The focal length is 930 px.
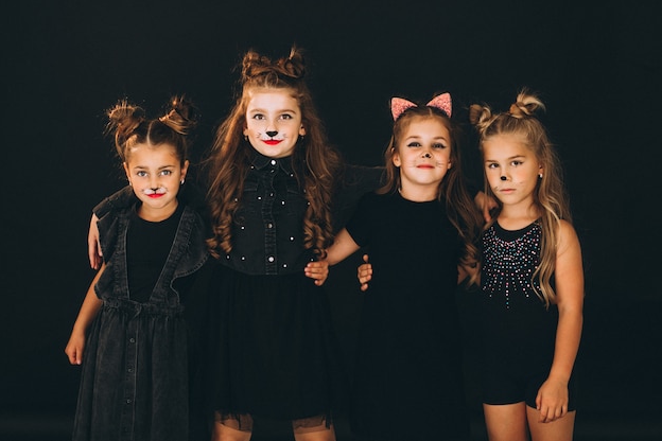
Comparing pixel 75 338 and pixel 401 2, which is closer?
pixel 75 338

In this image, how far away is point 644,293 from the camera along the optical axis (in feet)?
13.2

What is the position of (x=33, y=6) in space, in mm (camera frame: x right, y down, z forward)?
(-1279, -918, 3988)

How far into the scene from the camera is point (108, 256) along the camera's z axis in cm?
317

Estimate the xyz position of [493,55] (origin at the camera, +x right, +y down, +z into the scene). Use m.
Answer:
(0.69, -0.70, 3.95)

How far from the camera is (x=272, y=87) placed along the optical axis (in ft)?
10.3

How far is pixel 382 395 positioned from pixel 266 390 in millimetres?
390

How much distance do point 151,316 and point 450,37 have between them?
179 cm

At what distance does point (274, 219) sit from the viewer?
3.16m

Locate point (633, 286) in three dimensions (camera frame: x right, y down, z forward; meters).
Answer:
(1.32, 0.29, 4.05)

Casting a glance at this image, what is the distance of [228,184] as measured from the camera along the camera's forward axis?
3197mm

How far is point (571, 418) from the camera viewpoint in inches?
118

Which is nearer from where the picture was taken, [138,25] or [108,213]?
[108,213]

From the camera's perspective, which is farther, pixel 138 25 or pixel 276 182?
pixel 138 25

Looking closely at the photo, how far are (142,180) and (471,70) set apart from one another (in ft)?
5.21

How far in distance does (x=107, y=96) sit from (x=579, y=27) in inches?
80.2

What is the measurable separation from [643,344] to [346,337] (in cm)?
129

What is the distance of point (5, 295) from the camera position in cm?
415

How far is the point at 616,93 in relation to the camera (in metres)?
3.94

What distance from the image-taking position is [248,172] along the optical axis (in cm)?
321

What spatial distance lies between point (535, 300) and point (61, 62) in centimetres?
230
